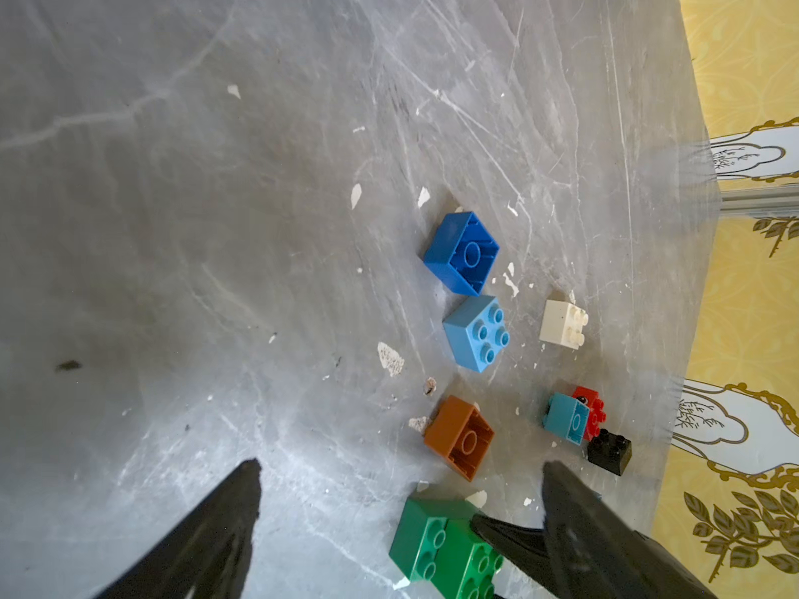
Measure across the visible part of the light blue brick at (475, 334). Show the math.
Real span ~ 3.7 cm
Edges: (450, 343), (505, 324)
Span in the image = sqrt((505 - 450)**2 + (343 - 324)**2) = 58 px
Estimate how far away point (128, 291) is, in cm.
10.9
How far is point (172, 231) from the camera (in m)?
0.115
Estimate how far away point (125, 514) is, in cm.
11.4
